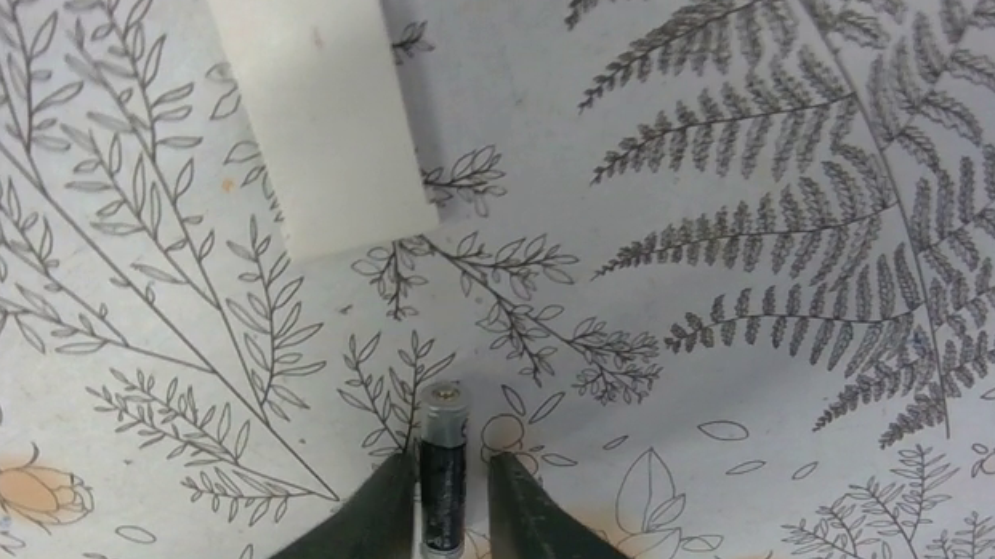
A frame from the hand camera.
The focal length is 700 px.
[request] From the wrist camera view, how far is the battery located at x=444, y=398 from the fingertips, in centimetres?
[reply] Around 1.7 centimetres to the battery located at x=444, y=398.
